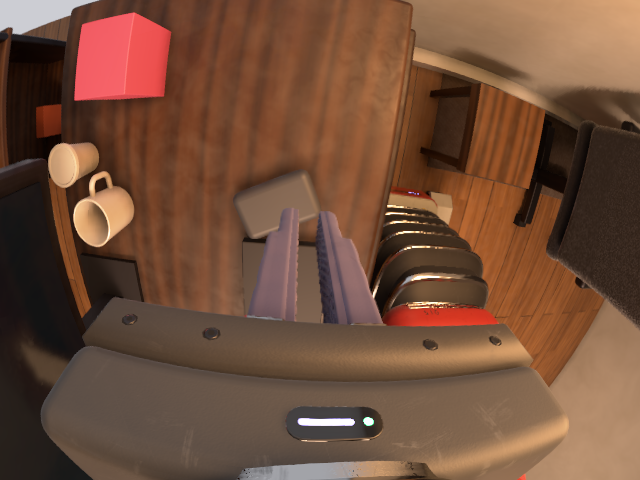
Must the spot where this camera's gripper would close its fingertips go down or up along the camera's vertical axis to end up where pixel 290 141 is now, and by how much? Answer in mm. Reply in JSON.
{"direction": "up", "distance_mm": 154}

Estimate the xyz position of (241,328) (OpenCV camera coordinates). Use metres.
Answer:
(-0.020, 0.023, 0.072)

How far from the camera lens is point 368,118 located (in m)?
0.46

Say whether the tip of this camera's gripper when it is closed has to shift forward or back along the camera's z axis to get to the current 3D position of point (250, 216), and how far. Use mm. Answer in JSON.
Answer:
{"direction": "forward", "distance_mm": 282}

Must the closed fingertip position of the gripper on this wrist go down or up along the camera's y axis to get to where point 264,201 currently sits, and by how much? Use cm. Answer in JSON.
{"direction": "up", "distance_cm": 5.4}

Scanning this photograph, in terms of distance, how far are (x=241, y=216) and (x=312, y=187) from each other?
13.0 centimetres

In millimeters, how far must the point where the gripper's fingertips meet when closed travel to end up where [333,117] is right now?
317

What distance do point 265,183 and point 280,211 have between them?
5.3 centimetres

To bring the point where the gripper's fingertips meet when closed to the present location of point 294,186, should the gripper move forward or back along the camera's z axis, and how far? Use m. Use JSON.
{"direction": "forward", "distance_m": 0.265}

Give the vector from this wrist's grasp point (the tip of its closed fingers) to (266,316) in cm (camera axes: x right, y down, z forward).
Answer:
(-0.9, 3.5, -11.4)

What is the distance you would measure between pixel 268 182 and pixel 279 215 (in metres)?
0.06

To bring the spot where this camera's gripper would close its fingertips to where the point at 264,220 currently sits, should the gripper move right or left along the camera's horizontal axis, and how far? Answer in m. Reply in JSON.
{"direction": "left", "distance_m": 0.085}

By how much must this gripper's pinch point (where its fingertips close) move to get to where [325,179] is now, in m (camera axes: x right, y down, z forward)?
(0.018, -0.094, 0.293)

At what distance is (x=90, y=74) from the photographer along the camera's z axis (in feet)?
0.92

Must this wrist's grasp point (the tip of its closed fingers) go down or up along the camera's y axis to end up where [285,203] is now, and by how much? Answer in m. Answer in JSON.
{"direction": "up", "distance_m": 0.050}

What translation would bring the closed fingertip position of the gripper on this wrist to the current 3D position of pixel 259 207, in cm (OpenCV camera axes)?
(-9.2, -4.4, 27.7)

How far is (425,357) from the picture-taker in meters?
0.07

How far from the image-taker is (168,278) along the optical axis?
56.5 centimetres

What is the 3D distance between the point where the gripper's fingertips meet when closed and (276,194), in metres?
0.28

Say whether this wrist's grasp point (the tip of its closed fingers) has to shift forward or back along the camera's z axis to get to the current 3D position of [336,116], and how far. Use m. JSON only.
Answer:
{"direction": "forward", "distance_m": 0.250}
